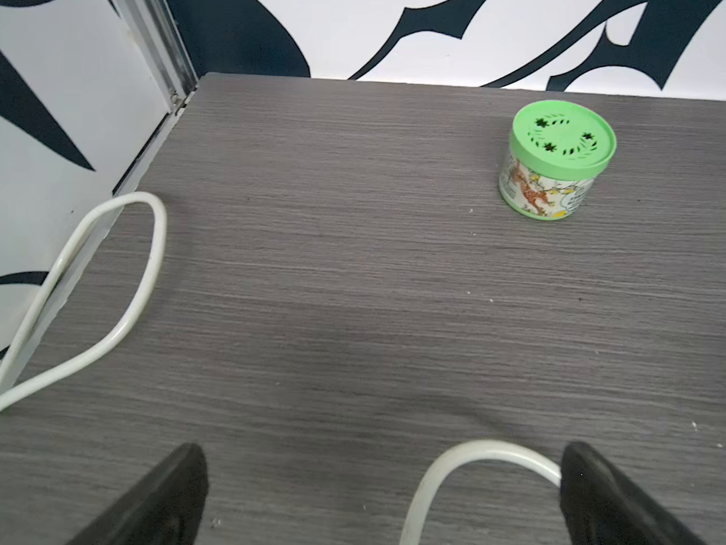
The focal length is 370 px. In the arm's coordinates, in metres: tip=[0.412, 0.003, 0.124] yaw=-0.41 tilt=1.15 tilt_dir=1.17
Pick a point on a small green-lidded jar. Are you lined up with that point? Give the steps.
Small green-lidded jar: at (563, 143)
Spot straight below the gripper: (378, 514)
Error right in the picture ≈ 0.121 m
Error up in the picture ≈ 0.186 m
Picture right, in the arm's axes = (cos(yaw), sin(yaw)) = (cos(-0.41), sin(-0.41)) = (0.917, -0.399)
Picture up, in the arm's axes = (-sin(yaw), cos(yaw)) = (0.399, 0.917)
Move = error right × picture right + error up × picture up = 0.121 × (0.917, -0.399) + 0.186 × (0.399, 0.917) = (0.185, 0.122) m
Target = tip + move = (0.412, 0.003) + (0.185, 0.122) = (0.597, 0.125) m
Distance to move = √(0.185² + 0.122²) = 0.222 m
Lined up (within 0.02 m)? 0.222 ≥ 0.02, so no
